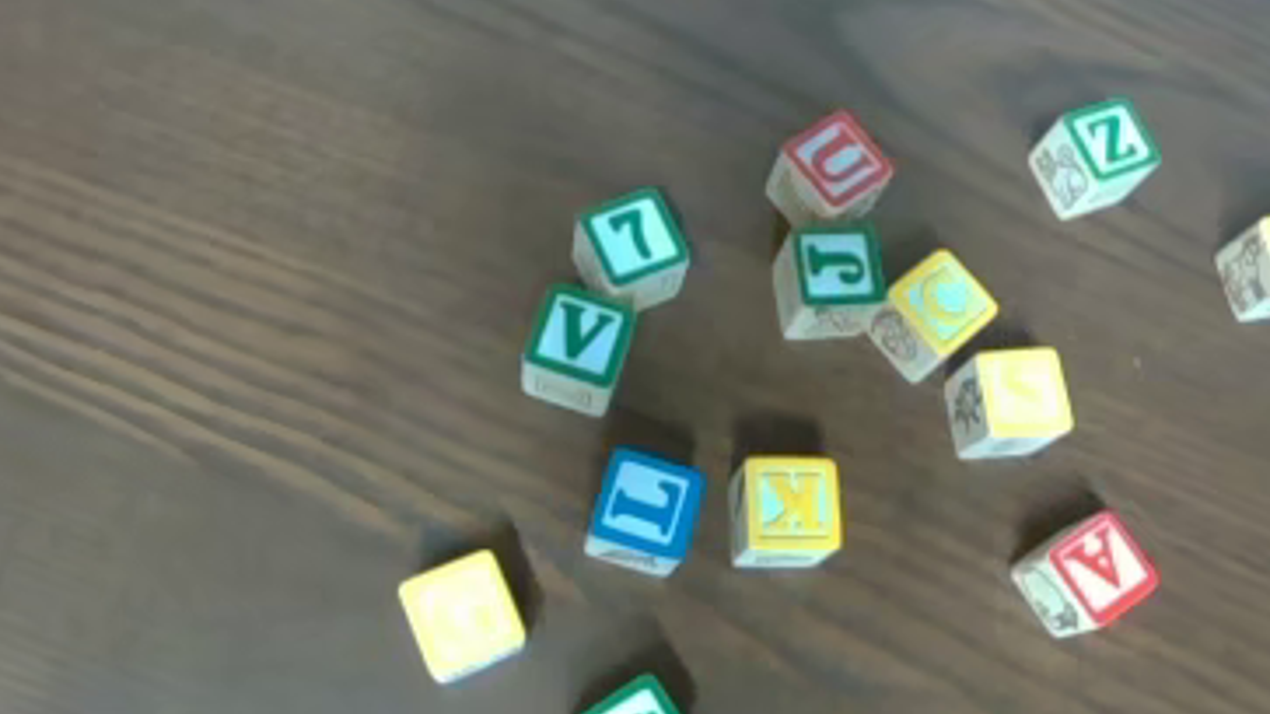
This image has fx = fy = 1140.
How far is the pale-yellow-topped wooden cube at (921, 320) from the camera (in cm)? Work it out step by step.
Real size ≈ 3.8 cm
Edges: (886, 351), (971, 277)
Apparent size = √((971 − 886)² + (351 − 277)²) = 113 px
Depth = focal length × real size ÷ apparent size = 1140 × 3.8 ÷ 113 = 38.3 cm
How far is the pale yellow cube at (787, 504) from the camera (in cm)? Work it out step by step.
Real size ≈ 3.5 cm
Edges: (787, 456), (787, 565)
Apparent size = 565 − 456 = 109 px
Depth = focal length × real size ÷ apparent size = 1140 × 3.5 ÷ 109 = 36.6 cm
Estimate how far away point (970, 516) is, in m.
0.402
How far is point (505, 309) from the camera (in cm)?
40.0
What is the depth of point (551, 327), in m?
0.368
